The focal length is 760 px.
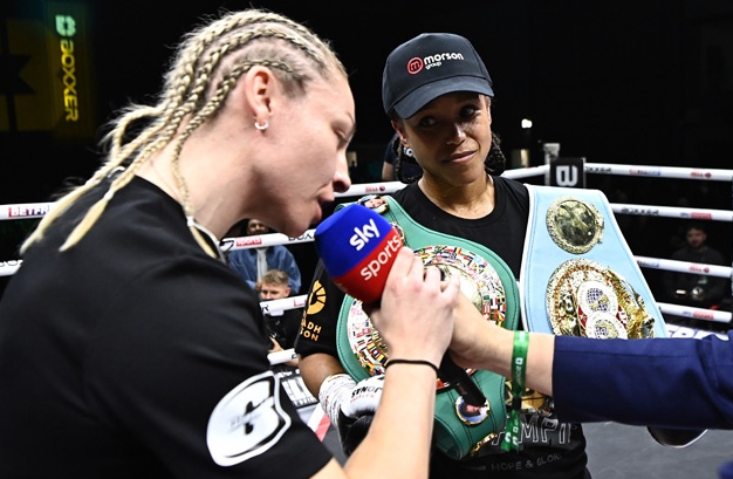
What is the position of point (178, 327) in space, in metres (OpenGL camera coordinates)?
(-0.17, -0.08, -0.70)

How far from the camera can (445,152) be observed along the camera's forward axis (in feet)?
4.59

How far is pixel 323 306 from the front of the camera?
1.33 metres

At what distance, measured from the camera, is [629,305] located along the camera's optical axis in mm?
1327

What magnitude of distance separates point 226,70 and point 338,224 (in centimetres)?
23

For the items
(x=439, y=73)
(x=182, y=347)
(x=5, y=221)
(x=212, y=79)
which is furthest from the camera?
(x=5, y=221)

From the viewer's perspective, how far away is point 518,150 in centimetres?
809

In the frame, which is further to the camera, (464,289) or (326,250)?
(464,289)

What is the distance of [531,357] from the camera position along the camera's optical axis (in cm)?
112

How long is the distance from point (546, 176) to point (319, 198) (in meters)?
3.30

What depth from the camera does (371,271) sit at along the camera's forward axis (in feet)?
3.02

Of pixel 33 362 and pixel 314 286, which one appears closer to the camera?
pixel 33 362

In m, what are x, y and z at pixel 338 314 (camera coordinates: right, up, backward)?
(-0.05, -0.13, -1.32)

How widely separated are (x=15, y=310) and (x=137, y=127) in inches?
17.8

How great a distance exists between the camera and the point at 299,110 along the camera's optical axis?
90 centimetres

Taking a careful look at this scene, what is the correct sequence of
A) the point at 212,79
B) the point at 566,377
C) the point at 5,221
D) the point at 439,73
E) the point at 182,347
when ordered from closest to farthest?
the point at 182,347, the point at 212,79, the point at 566,377, the point at 439,73, the point at 5,221

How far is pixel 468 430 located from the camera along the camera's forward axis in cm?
118

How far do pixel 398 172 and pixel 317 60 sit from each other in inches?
31.0

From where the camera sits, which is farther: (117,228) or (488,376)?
(488,376)

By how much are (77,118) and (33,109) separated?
0.34 m

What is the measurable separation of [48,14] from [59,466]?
222 inches

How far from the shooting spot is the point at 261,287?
351cm

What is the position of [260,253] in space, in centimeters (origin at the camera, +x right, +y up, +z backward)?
(-48, -6, -346)
